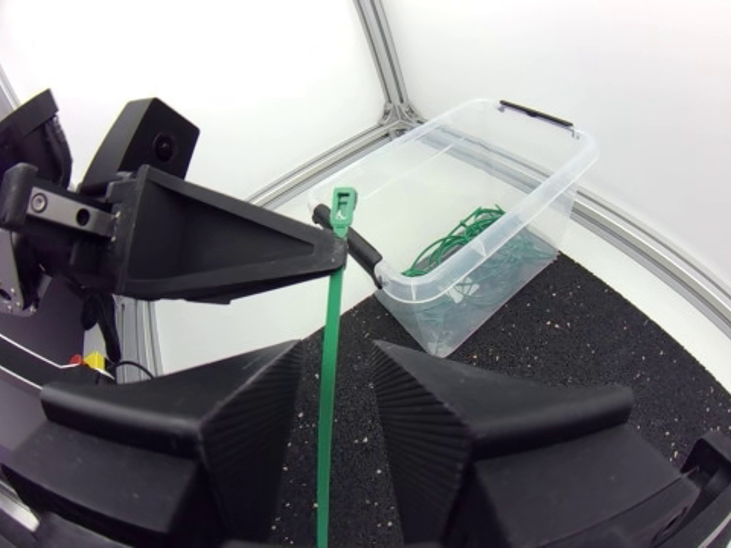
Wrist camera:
[request] Find the depth of the spot at pixel [242, 23]. In inches, please. Leave out the unit.
[reply] 19.2
[request] Tell me if the spot at pixel [361, 122] is farther away than the spot at pixel [244, 267].
[reply] yes
[request] distance from camera to the spot at pixel [521, 262], in inches? Leave out the unit.
[reply] 14.0
[request] distance camera the spot at pixel [105, 183]
In inches, please. Leave out the unit.
[reply] 4.9
[request] Check which of the spot at pixel [302, 145] and the spot at pixel [524, 317] is farther from the camera.
[reply] spot at pixel [302, 145]
[request] What's the spatial distance between the spot at pixel [521, 262] and the spot at pixel [302, 145], in inches? Leave out the unit.
[reply] 21.1
[request] How far is it from the spot at pixel [242, 23] over to the spot at pixel [361, 122], in inches? Leave out the unit.
[reply] 13.9
[request] Quick check: how far is the spot at pixel [244, 267] from the spot at pixel [105, 183], in inches? Leave out the unit.
[reply] 3.5
